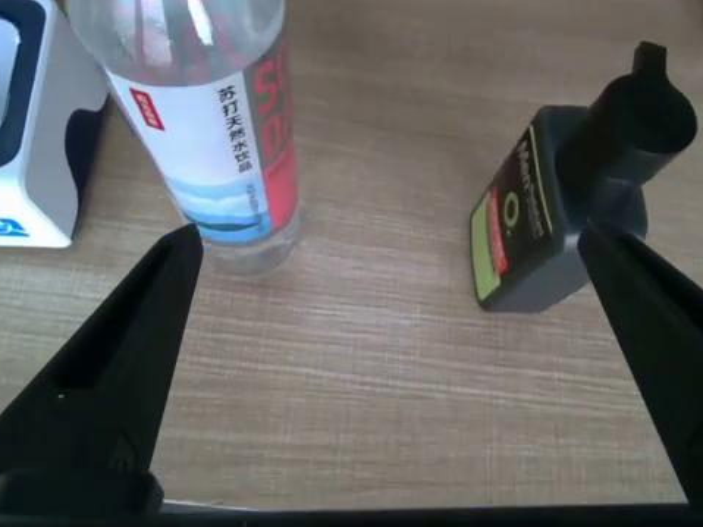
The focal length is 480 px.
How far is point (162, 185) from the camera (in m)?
0.267
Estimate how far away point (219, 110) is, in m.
0.134
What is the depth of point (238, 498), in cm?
21.7
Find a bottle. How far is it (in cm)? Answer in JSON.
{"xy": [592, 151], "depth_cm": 15.7}
